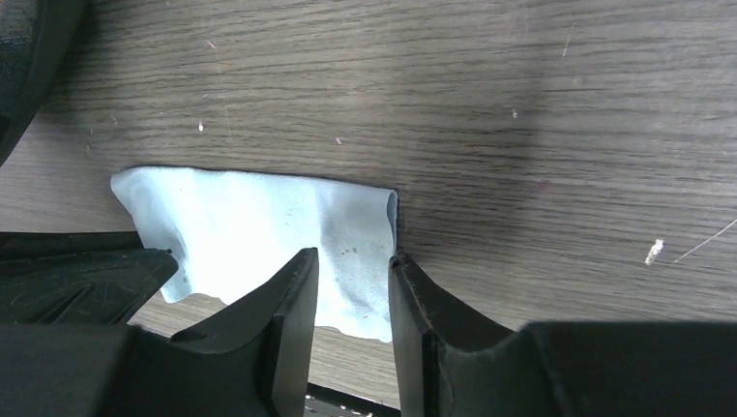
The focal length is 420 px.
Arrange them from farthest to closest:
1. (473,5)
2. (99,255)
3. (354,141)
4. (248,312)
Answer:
(99,255) → (354,141) → (473,5) → (248,312)

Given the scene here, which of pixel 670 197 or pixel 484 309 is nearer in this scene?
pixel 670 197

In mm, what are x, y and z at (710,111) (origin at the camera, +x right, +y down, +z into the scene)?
(79, -22, 98)

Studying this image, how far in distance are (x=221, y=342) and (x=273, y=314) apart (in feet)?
0.06

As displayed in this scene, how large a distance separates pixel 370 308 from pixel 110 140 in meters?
0.14

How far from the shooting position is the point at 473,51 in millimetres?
113

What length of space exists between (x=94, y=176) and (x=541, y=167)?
0.20 metres

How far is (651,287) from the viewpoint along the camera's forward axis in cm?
12.0

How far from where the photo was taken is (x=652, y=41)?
9.7 centimetres

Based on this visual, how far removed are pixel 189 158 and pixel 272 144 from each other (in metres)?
0.04

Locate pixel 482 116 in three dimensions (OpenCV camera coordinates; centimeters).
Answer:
(3.2, -2.6, 11.9)

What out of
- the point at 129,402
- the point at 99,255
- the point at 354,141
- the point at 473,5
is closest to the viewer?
the point at 129,402

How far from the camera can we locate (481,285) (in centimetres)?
14.3

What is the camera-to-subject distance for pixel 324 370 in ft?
0.64

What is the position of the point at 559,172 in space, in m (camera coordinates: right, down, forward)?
(0.053, -0.010, 0.117)

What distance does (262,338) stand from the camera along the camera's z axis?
0.236 feet

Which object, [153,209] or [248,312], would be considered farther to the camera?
[153,209]

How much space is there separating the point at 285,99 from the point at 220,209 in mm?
61

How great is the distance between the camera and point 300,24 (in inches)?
5.06

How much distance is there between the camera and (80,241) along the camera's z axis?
6.91 inches

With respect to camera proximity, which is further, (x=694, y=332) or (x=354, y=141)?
(x=354, y=141)

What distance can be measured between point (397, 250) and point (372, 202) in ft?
0.07

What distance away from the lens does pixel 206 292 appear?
0.666 feet
